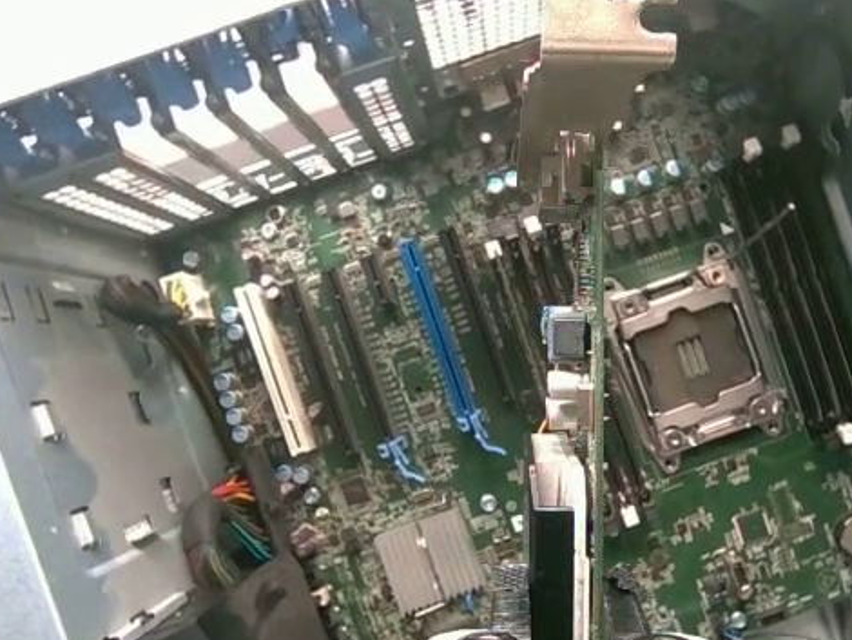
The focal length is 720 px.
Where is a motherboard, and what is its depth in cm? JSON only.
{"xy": [379, 338], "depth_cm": 35.8}
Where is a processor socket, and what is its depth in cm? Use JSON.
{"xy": [689, 352], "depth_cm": 35.9}
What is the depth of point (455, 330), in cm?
35.7
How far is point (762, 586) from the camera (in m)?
0.363
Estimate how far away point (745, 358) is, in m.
0.359
